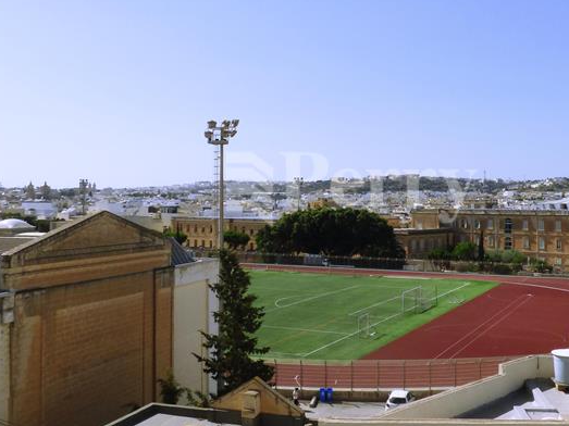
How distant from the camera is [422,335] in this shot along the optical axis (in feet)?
152

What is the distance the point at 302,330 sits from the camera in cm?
4823

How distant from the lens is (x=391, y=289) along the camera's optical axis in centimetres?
6793

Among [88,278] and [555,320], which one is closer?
[88,278]

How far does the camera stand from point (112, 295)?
25.5m

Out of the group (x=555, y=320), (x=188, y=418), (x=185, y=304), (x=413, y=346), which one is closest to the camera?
(x=188, y=418)

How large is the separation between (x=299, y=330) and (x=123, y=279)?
78.0 ft

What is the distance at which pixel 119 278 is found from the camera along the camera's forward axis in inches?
1018

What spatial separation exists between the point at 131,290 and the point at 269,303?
33.3 meters

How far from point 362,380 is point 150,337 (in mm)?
12282

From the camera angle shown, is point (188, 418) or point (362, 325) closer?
point (188, 418)

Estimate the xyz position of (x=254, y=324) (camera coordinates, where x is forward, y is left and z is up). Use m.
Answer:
(29.17, 1.15, -4.39)

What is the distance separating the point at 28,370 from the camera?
71.6 feet

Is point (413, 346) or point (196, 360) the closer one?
point (196, 360)

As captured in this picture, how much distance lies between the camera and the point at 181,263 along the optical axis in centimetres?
3008

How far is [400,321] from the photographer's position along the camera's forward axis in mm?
51215

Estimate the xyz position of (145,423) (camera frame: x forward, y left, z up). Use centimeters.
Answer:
(2060, 375, -574)

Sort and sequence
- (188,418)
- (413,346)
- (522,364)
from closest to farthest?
1. (522,364)
2. (188,418)
3. (413,346)

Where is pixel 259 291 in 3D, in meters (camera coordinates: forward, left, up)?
(66.25, 2.14, -7.06)

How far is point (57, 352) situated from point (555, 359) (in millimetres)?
14883

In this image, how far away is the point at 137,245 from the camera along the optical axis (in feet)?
88.3

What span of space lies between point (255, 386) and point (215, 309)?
43.5 ft

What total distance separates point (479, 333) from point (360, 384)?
15.4 metres
